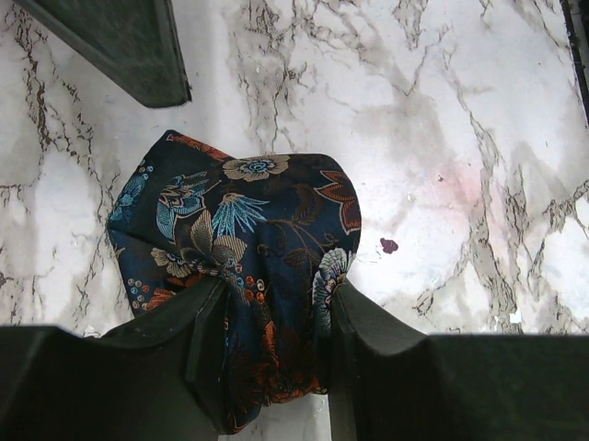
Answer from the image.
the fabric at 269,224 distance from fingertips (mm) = 53
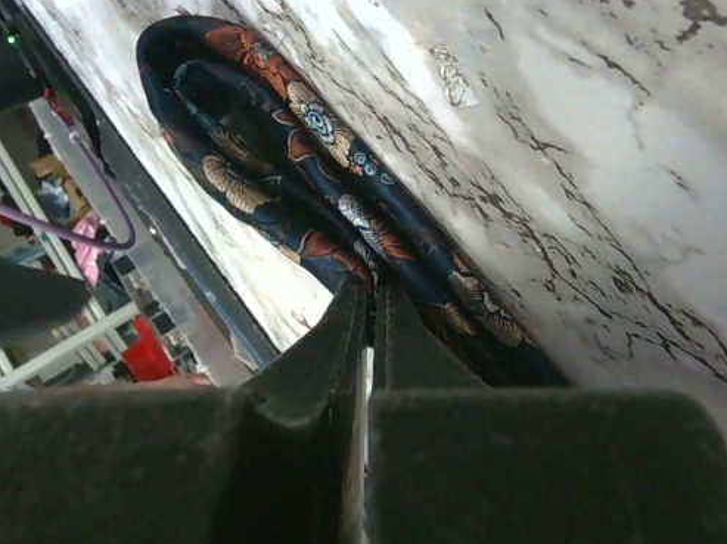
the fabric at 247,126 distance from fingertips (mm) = 55
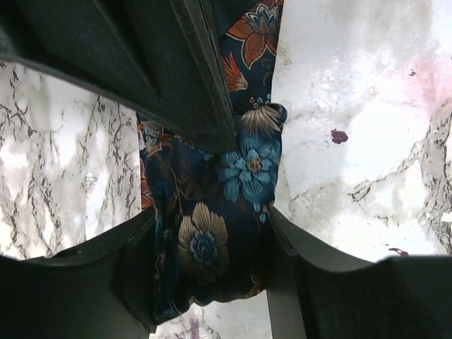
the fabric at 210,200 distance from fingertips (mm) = 41
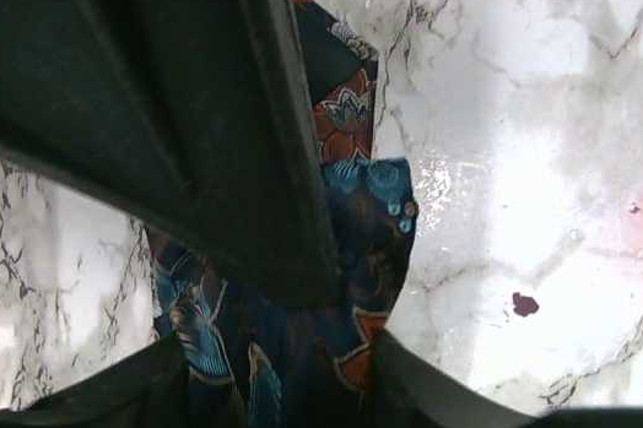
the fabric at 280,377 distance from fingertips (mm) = 48
